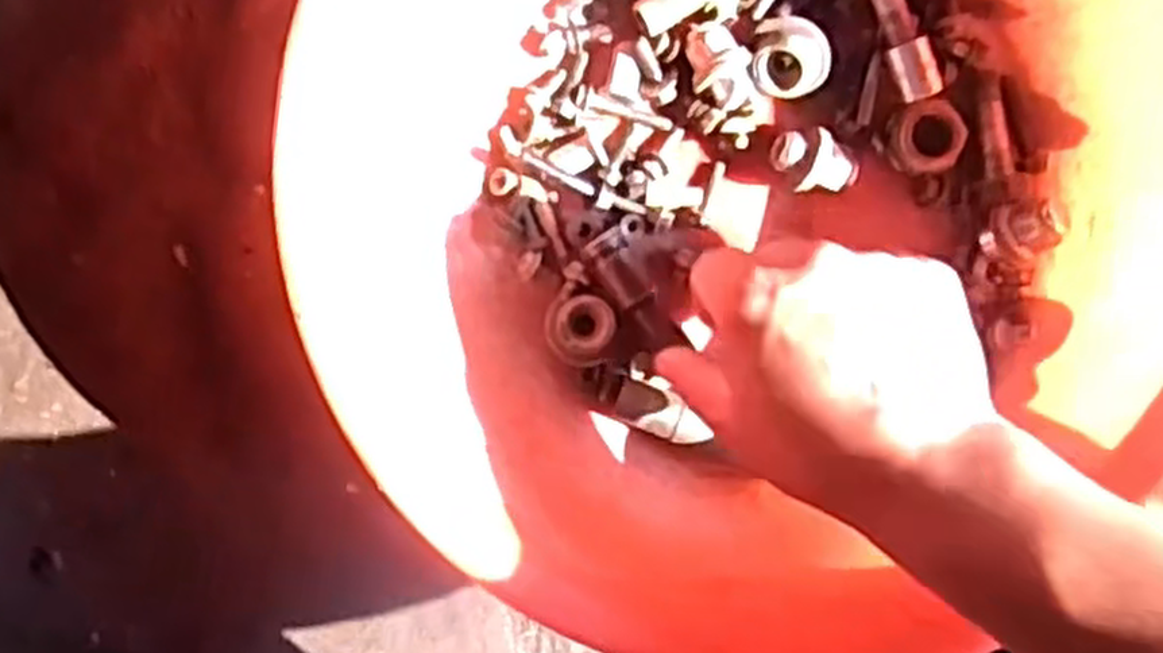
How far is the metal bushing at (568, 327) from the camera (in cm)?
48.2
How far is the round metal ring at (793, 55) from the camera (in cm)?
46.9
